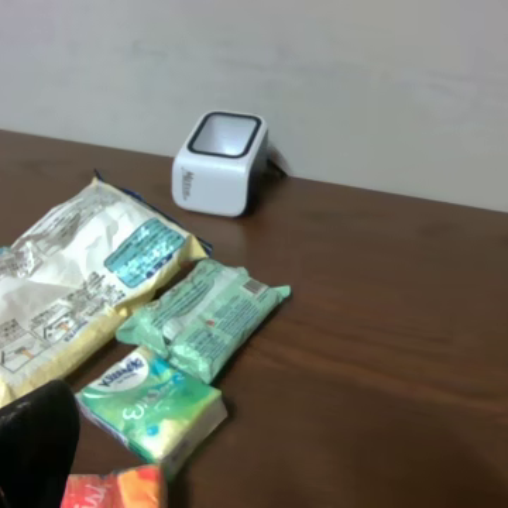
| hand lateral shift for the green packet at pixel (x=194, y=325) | Left: 7.5 centimeters |
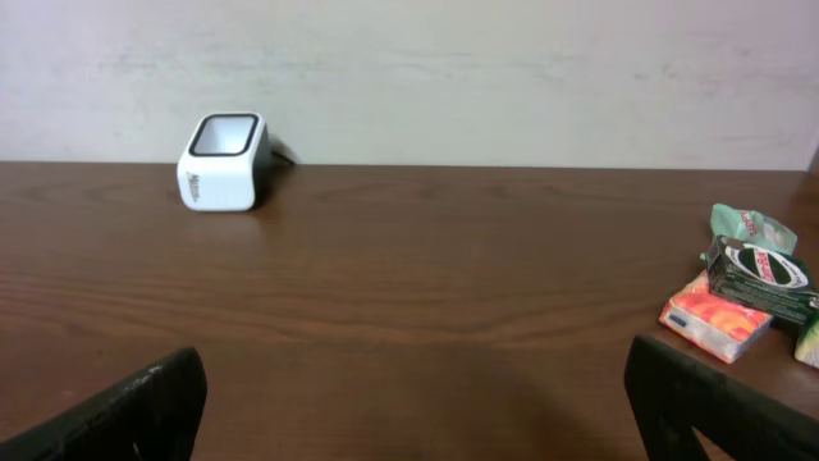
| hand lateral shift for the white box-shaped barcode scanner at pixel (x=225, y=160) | Left: 20.6 centimeters |
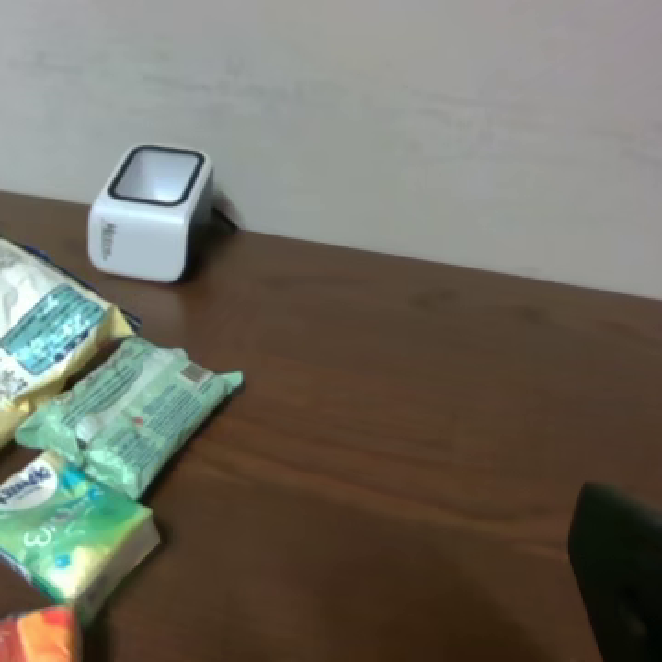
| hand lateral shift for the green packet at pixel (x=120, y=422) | Left: 7.3 centimeters |
